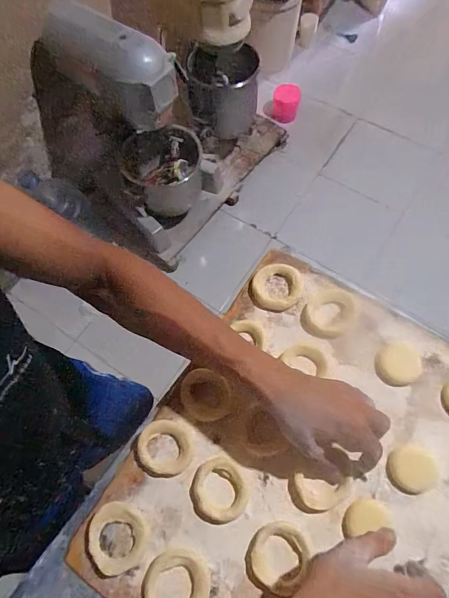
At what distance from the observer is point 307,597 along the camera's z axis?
289 millimetres

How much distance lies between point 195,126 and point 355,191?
0.856 metres

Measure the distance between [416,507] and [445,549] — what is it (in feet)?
0.138

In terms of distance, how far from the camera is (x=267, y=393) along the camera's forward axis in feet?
1.132

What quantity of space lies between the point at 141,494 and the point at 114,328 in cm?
113.1

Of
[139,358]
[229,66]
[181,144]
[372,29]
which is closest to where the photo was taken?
[229,66]

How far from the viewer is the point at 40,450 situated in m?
0.493

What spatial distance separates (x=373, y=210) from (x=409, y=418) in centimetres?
151.8

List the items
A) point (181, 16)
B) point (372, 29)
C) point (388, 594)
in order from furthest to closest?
point (372, 29) → point (181, 16) → point (388, 594)

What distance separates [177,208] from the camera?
1359mm

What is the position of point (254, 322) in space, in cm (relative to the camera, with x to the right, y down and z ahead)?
(3.7, 2.9, 45.6)

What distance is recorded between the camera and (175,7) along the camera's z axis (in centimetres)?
106.3

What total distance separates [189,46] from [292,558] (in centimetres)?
135.0

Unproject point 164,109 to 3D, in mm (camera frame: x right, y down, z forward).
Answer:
(-169, -529, 1020)

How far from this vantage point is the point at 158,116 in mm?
1047

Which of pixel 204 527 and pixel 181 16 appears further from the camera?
pixel 181 16

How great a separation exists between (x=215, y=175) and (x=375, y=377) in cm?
128.3

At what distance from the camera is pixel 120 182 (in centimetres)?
129.4

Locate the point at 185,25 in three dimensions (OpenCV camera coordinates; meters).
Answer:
(-0.116, -0.823, 1.098)

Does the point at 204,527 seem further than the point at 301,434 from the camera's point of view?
Yes

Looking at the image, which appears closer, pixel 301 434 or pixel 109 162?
pixel 301 434

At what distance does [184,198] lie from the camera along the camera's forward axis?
1.343 meters

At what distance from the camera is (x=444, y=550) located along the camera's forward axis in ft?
1.187
